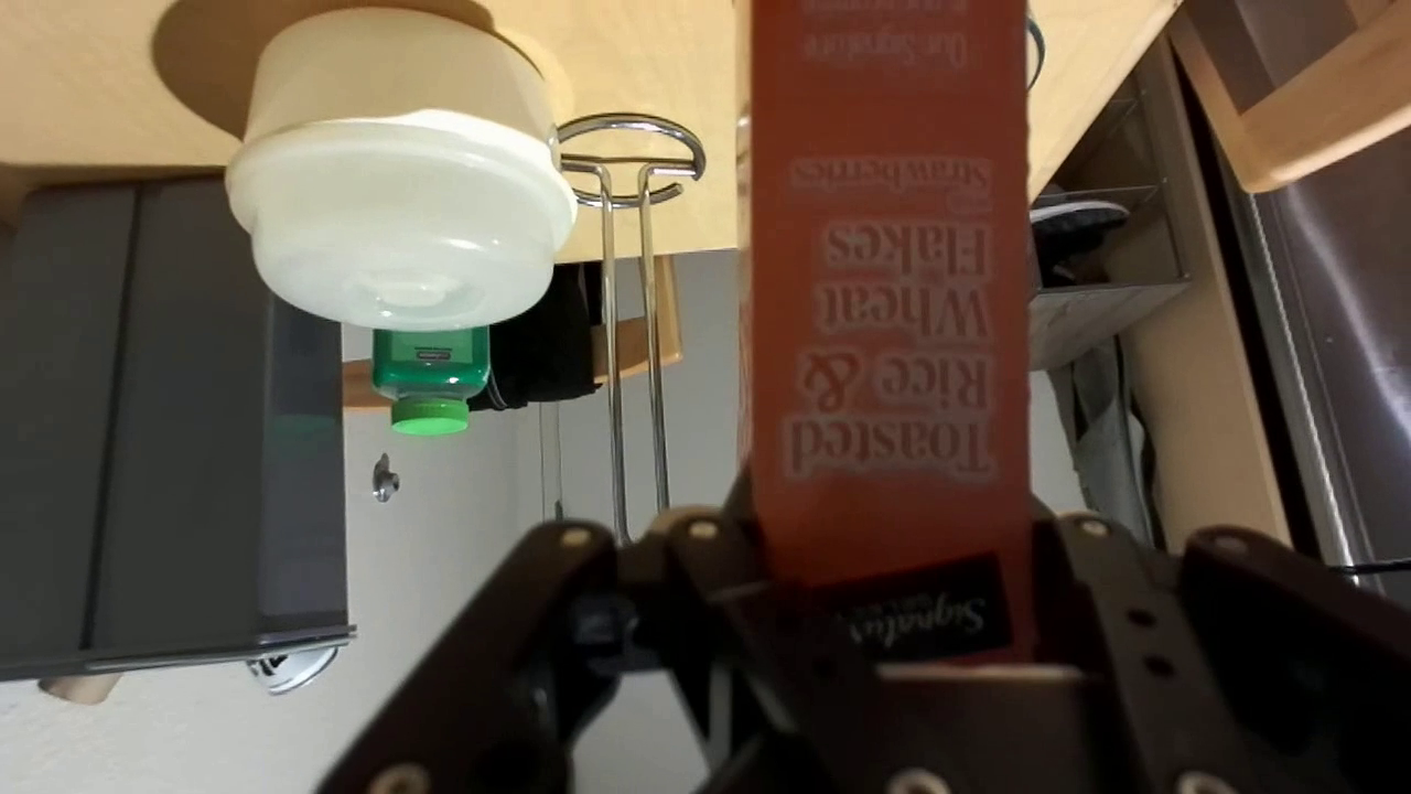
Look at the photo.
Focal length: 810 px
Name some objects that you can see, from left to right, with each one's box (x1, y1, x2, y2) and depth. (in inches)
1. white plastic bowl: [226, 9, 577, 331]; 17.3 in
2. wooden chair: [343, 256, 682, 409]; 37.7 in
3. green bottle: [373, 328, 491, 436]; 24.9 in
4. black bag: [468, 265, 599, 410]; 35.7 in
5. shoe rack: [1030, 41, 1195, 371]; 70.0 in
6. black shoe: [1030, 200, 1130, 289]; 69.3 in
7. wooden chair: [1170, 0, 1411, 193]; 19.5 in

